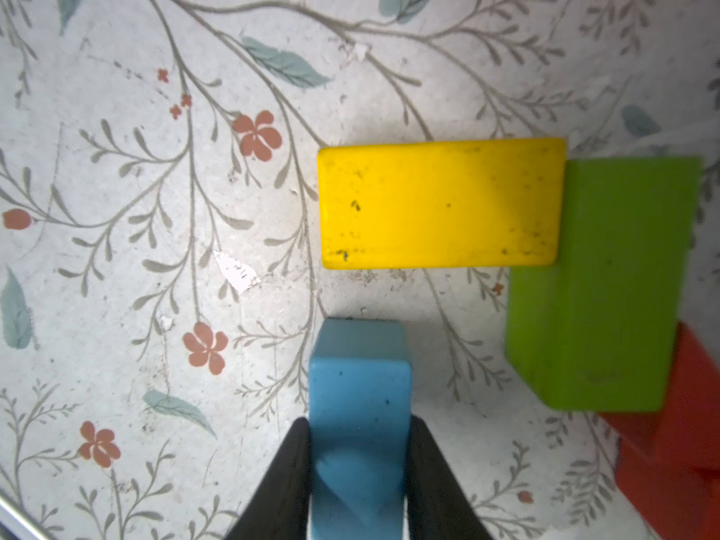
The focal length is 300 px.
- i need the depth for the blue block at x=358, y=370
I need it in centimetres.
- Approximately 8.2 centimetres.
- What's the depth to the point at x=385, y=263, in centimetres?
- Approximately 7.6 centimetres.
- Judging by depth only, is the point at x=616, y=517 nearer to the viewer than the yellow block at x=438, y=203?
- No.
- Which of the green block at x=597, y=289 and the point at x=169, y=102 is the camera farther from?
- The point at x=169, y=102.
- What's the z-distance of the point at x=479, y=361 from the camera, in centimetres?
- Approximately 11.0 centimetres.
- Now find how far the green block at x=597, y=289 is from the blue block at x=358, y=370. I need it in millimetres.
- Approximately 62 millimetres.
